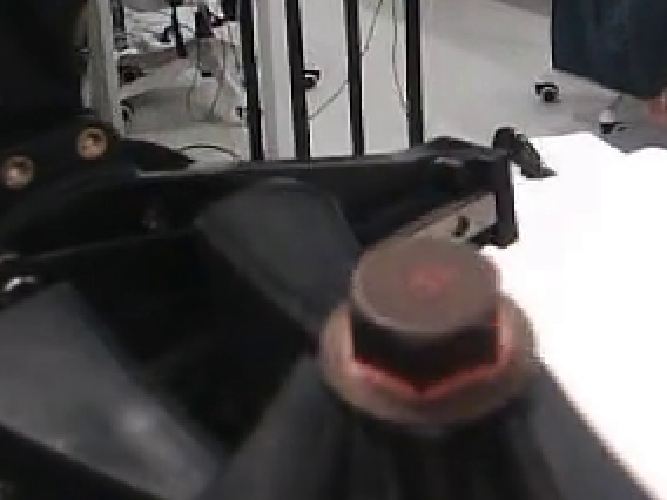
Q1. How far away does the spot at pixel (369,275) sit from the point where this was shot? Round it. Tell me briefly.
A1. Approximately 10 cm.

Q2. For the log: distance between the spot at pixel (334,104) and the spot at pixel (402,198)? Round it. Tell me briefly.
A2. Just about 301 cm.

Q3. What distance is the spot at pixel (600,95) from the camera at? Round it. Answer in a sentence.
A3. Its depth is about 350 cm.

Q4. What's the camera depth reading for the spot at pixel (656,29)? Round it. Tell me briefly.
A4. 285 cm.

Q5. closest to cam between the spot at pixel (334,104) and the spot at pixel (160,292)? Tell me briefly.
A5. The spot at pixel (160,292).

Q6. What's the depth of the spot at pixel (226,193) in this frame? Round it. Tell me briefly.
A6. 21 cm.

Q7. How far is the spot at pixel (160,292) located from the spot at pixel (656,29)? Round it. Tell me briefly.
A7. Just about 284 cm.

